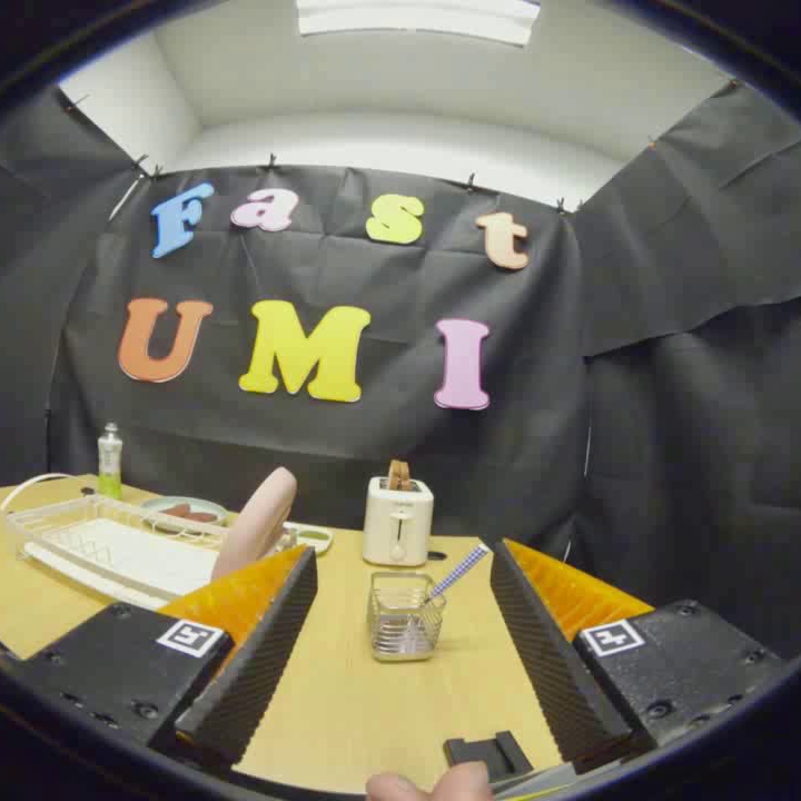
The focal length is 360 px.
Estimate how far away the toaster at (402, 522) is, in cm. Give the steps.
Actual span ≈ 12.4 cm
Edges: (364, 518), (431, 526)
Span in pixels = sqrt((431 - 364)^2 + (526 - 518)^2) = 67 px
Distance = focal length * actual span / span in pixels = 360 * 12.4 / 67 = 66.6 cm
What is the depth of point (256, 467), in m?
0.92
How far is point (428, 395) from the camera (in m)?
1.02
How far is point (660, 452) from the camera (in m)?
0.72
